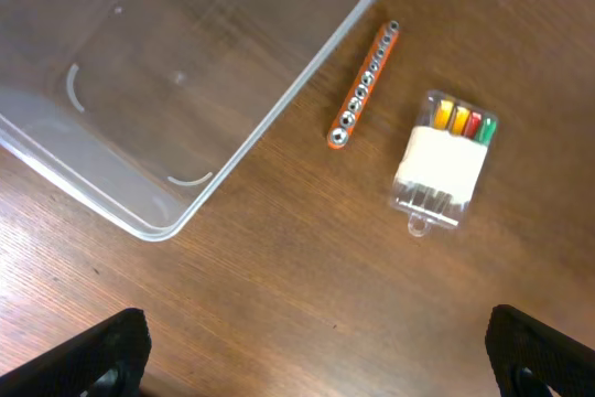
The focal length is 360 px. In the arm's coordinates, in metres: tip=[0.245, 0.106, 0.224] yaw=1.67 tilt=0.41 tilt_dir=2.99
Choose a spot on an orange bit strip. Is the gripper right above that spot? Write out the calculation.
Orange bit strip: at (363, 84)
Where the gripper would land: (292, 221)
Error right in the image ~ 0.060 m
Error up in the image ~ 0.123 m
Image right, in the arm's axes = (cos(yaw), sin(yaw)) = (cos(1.67), sin(1.67)) = (-0.099, 0.995)
Image up, in the arm's axes = (-sin(yaw), cos(yaw)) = (-0.995, -0.099)
Move = error right * image right + error up * image up = 0.060 * (-0.099, 0.995) + 0.123 * (-0.995, -0.099) = (-0.128, 0.048) m
New position = tip + move = (0.245, 0.106) + (-0.128, 0.048) = (0.117, 0.154) m
Distance to move = sqrt((-0.128)**2 + 0.048**2) = 0.137 m
Lined up (within 0.02 m)? 0.137 >= 0.02, so no
